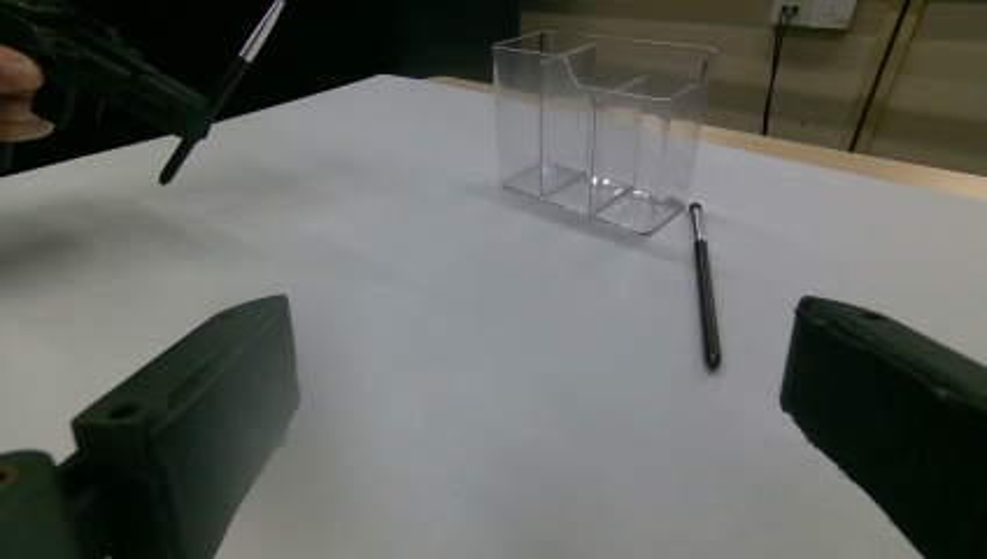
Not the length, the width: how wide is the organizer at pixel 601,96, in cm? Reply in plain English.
It measures about 13.1 centimeters.
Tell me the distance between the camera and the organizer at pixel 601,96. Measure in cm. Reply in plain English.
About 28.7 centimeters from the camera.
